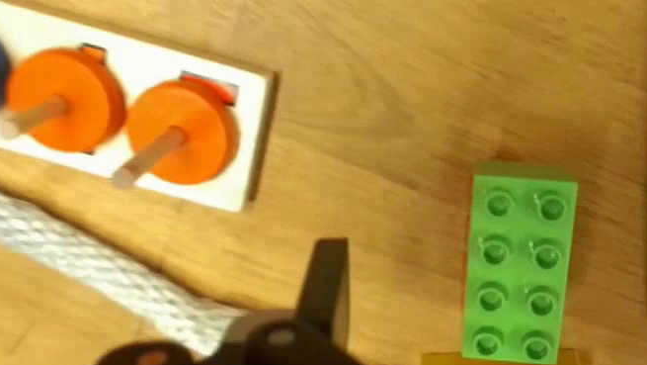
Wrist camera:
I need the actual distance from the point at x=565, y=149 to the small studded lime-green plastic block located at x=521, y=266, not the on-screen one.

~51 mm

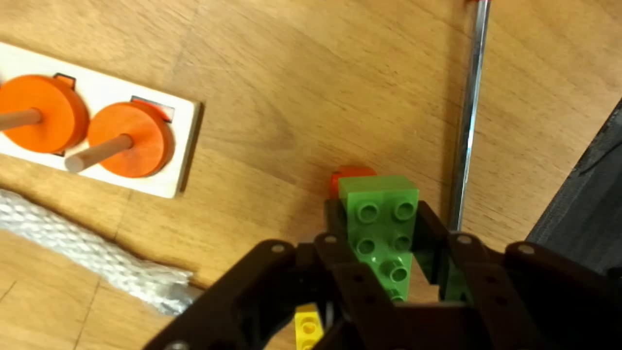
I need the actual distance from the peg board located at x=168, y=179 to the green block located at x=381, y=231, not the on-screen one.

~111 mm

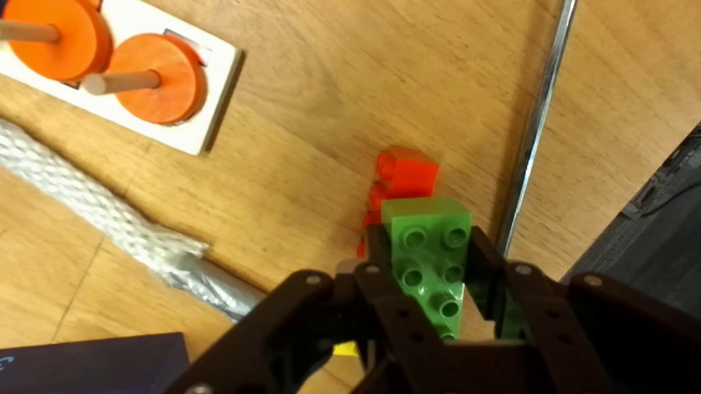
I need the actual distance from the screwdriver located at x=539, y=126 to the light-green studded block located at x=430, y=246, not the on-screen one.

~88 mm

